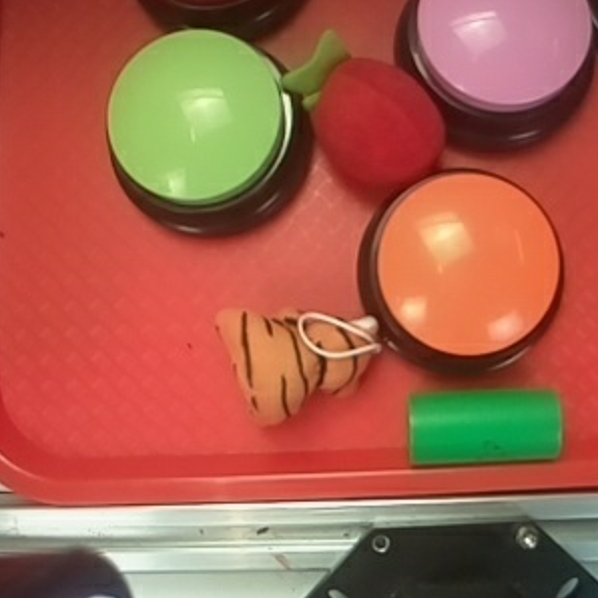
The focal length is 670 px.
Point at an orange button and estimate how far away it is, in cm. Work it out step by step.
Pixel: (466, 263)
Edges: (392, 343), (535, 199)
Size in pixels = √((535 - 392)² + (343 - 199)²) = 203 px
Physical size ≈ 8.1 cm
Distance from the camera = focal length · physical size / size in pixels = 670 · 8.1 / 203 = 26.7 cm
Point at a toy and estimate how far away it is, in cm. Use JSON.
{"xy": [287, 362], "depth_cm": 25.0}
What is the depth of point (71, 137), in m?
0.291
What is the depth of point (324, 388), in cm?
26.9
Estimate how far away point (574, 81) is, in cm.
27.3
